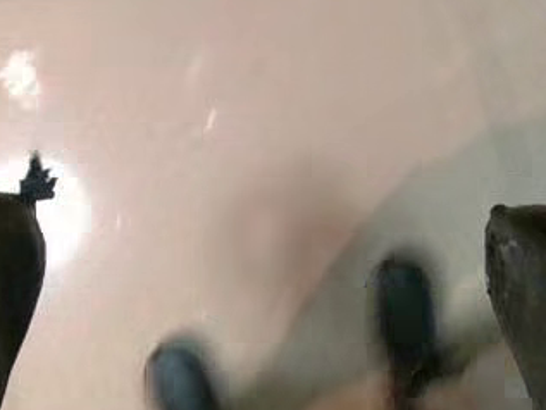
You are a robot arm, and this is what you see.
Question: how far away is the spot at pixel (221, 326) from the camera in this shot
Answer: Approx. 28.2 inches.

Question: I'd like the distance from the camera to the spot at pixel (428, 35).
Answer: Approx. 30.4 inches.

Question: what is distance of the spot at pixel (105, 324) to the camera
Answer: Approx. 27.6 inches.

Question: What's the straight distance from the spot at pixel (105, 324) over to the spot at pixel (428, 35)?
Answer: Approx. 18.2 inches.

